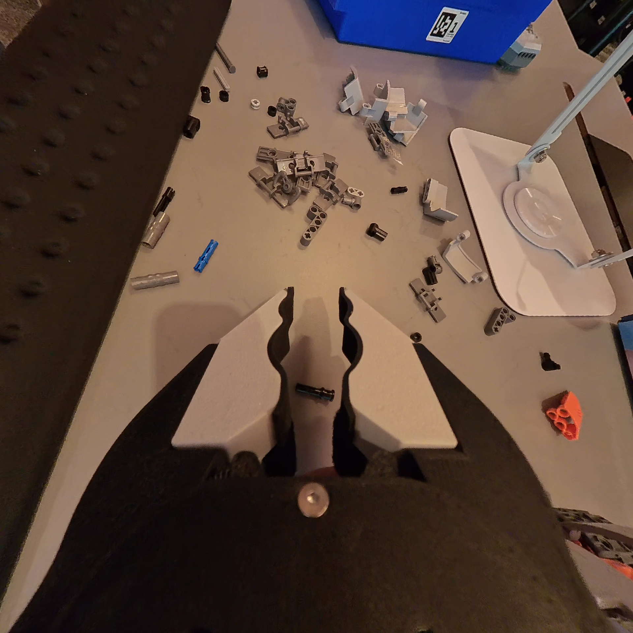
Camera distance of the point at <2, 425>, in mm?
107

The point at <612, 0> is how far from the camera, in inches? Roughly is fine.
63

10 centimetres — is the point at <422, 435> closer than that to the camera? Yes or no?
yes

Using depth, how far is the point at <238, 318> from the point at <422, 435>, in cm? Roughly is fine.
13

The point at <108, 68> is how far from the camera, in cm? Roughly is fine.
17

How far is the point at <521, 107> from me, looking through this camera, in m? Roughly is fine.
0.37

